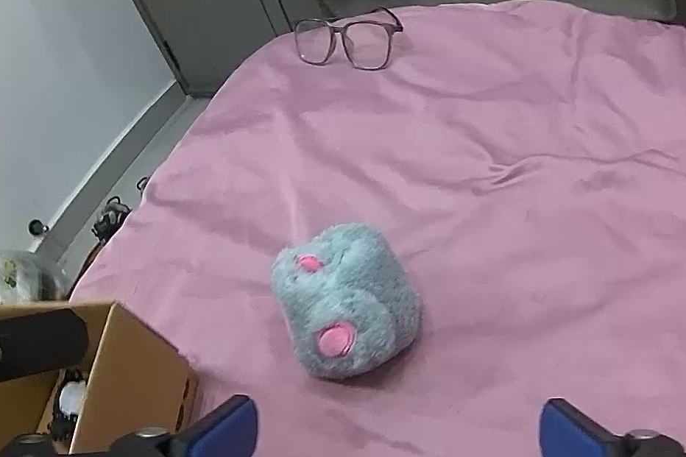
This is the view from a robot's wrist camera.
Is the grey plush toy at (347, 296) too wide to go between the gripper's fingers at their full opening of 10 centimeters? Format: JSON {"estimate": false}
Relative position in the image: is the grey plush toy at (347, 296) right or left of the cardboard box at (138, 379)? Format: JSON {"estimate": "right"}
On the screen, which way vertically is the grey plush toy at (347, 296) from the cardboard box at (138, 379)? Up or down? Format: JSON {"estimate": "up"}
